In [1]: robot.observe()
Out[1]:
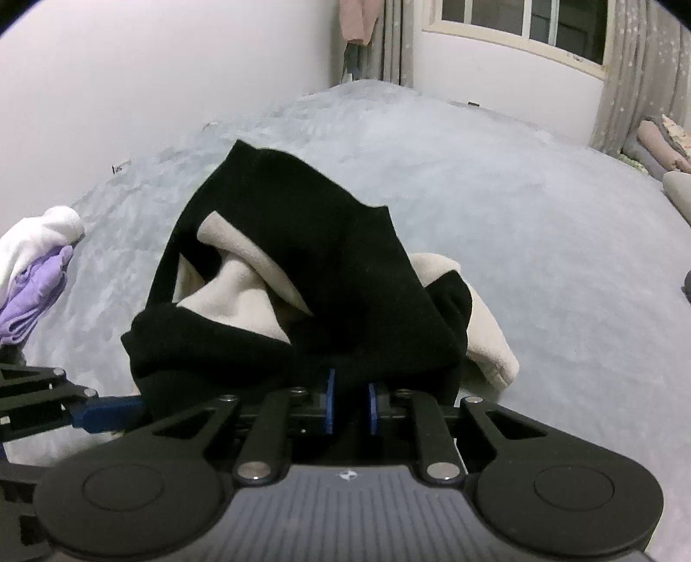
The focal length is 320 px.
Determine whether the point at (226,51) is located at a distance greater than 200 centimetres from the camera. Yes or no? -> no
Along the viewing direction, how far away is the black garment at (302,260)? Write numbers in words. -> seventeen centimetres
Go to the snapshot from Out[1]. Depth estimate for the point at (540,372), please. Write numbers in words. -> twenty-one centimetres
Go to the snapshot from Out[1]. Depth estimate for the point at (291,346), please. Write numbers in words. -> fourteen centimetres
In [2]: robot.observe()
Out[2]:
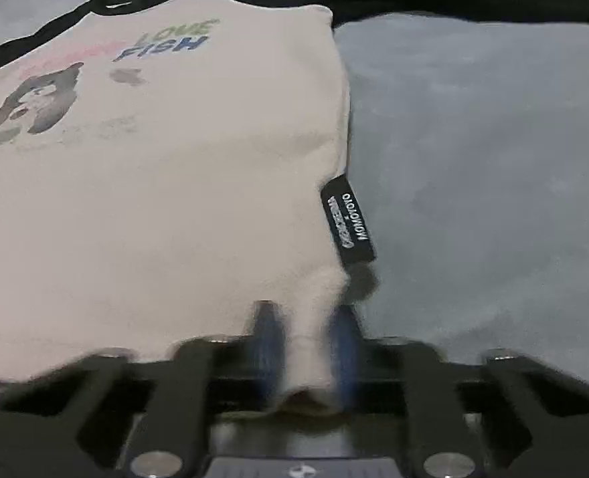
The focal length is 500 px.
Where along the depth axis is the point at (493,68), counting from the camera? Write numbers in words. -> twenty-five centimetres
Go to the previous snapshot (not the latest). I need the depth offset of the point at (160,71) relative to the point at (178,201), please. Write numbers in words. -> fifty-one centimetres
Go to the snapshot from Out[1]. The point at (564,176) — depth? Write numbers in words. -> fifty-six centimetres
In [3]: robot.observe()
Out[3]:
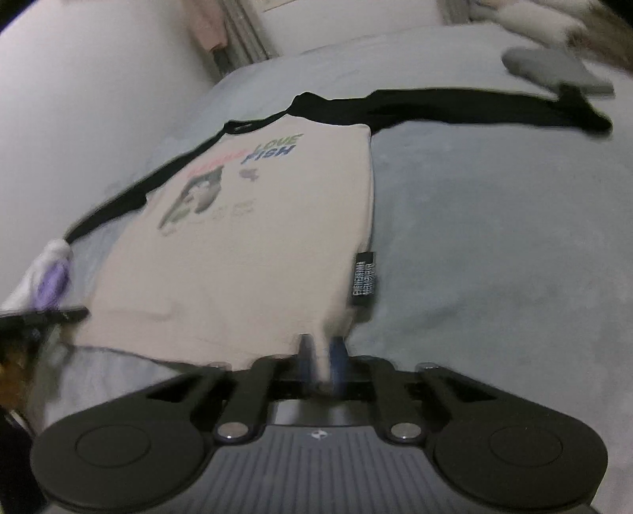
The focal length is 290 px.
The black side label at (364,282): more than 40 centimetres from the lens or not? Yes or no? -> no
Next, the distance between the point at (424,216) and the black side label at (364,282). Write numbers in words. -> seven centimetres
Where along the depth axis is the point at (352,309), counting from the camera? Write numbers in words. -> seventeen centimetres
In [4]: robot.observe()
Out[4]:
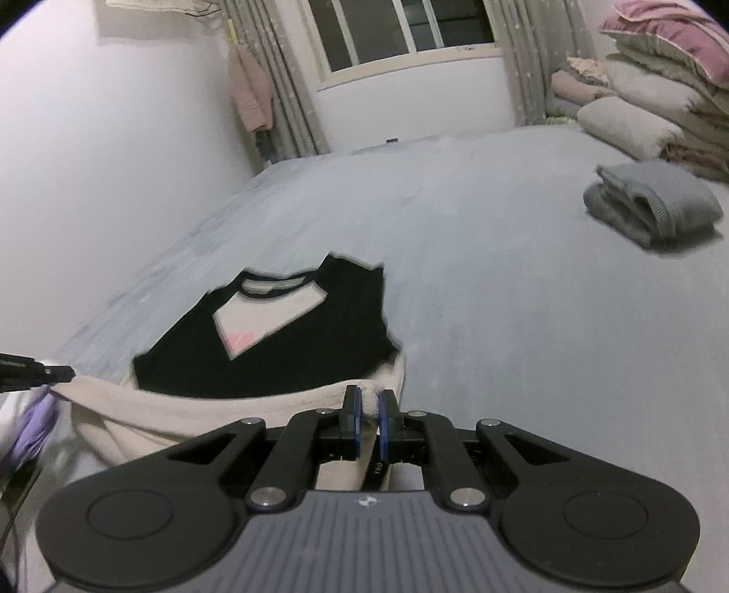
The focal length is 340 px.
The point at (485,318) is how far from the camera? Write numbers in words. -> thirty centimetres
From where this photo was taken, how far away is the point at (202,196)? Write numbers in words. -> one hundred seventy-nine centimetres
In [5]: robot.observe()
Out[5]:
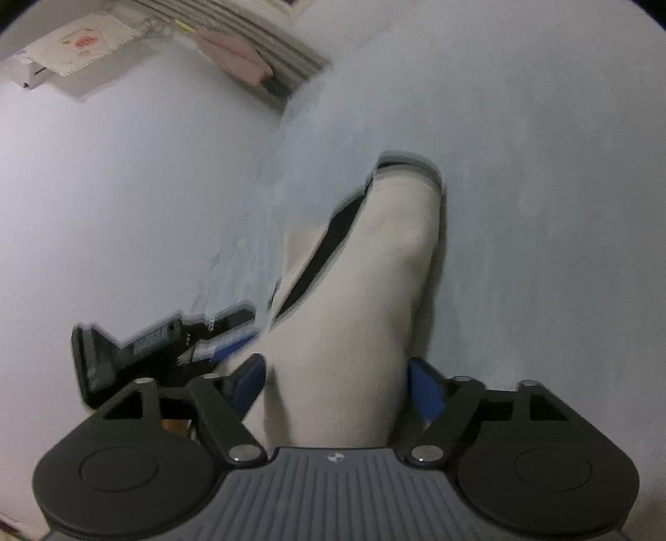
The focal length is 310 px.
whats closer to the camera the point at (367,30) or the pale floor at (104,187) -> the pale floor at (104,187)
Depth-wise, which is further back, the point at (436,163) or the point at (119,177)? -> the point at (119,177)
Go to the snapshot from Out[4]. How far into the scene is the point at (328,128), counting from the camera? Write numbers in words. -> two hundred sixteen centimetres
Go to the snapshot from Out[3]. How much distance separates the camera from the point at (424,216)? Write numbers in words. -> twenty centimetres
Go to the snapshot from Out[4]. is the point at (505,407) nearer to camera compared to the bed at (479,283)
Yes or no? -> yes
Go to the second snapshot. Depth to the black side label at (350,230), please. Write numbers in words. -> sixteen centimetres
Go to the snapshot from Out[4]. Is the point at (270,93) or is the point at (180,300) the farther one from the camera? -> the point at (270,93)
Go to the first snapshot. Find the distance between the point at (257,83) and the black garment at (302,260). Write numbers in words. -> one hundred seventy-seven centimetres
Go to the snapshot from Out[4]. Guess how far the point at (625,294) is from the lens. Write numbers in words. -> twenty-six centimetres
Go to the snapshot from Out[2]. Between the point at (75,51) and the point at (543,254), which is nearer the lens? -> the point at (543,254)
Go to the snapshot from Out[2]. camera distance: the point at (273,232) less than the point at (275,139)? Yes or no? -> yes
